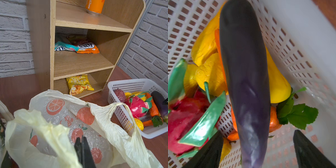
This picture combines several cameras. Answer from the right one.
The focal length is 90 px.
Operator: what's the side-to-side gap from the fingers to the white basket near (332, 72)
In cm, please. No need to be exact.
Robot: right by 5
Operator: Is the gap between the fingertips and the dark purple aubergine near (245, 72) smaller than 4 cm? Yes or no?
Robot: no
